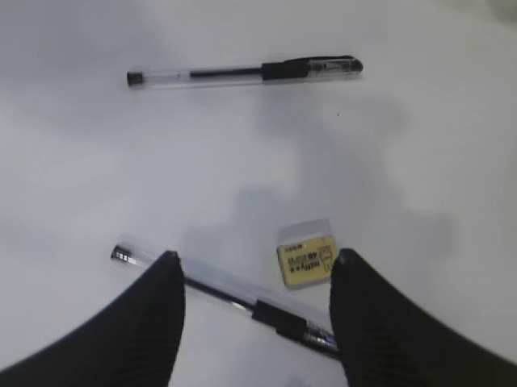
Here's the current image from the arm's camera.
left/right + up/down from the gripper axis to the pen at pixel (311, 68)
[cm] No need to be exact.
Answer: 4 right; 3 up
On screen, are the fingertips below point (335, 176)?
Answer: yes
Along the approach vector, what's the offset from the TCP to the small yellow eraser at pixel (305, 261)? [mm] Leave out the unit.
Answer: 84
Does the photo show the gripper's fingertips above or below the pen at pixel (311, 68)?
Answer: below
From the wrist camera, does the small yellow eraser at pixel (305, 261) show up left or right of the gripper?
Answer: right
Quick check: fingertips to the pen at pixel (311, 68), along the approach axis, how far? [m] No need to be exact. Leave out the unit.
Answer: 0.17
